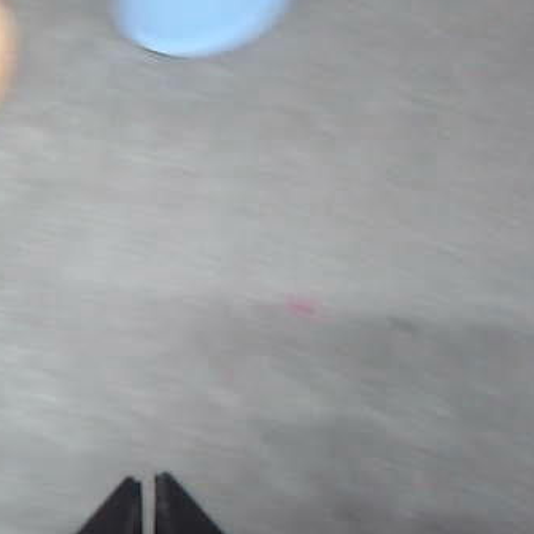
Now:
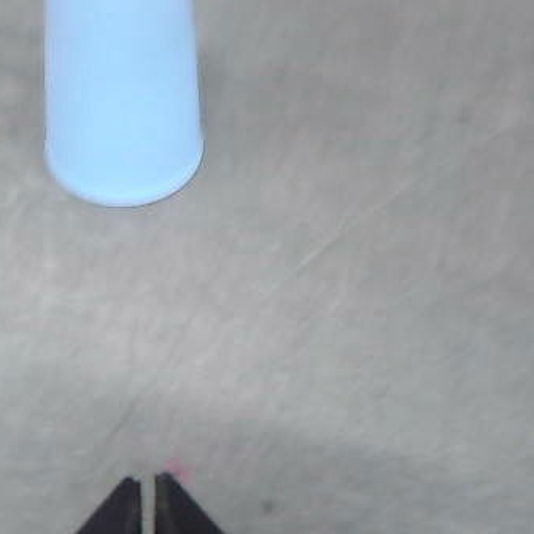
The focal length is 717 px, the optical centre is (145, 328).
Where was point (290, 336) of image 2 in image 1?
[415, 155]
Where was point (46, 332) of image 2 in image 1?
[149, 199]
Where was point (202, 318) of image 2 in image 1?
[313, 155]
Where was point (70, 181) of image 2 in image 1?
[154, 42]
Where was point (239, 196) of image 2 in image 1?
[340, 18]
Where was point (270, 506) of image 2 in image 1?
[411, 334]
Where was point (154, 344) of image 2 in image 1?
[263, 190]
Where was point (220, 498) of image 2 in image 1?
[352, 333]
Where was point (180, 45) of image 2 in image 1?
out of view
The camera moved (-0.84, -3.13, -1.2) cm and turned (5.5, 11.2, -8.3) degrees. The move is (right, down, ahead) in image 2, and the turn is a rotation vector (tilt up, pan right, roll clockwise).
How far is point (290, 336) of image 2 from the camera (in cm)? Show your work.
Same point in image 1: (415, 155)
Lens distortion: small
Corrected for the turn = (415, 155) rotated by (-5.5, -11.2, 8.3) degrees = (277, 262)
Parallax in y = 262 - 336 = -74 px
Pixels from centre = 262 - 328 = -66 px
Depth = (focal length * move down - pixels from centre * move ahead) / parallax = (717 * (-3.13) - (-66) * (-1.2)) / (-74) = (-2244.21 - 79.2) / (-74) = -2323.41 / (-74) = 31.4 cm
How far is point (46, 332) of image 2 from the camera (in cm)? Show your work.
Same point in image 1: (149, 199)
Lens distortion: small
Corrected for the turn = (149, 199) rotated by (-5.5, -11.2, 8.3) degrees = (22, 259)
Parallax in y = 259 - 332 = -73 px
Pixels from centre = 259 - 328 = -69 px
Depth = (focal length * move down - pixels from centre * move ahead) / parallax = (717 * (-3.13) - (-69) * (-1.2)) / (-73) = (-2244.21 - 82.8) / (-73) = -2327.01 / (-73) = 31.9 cm
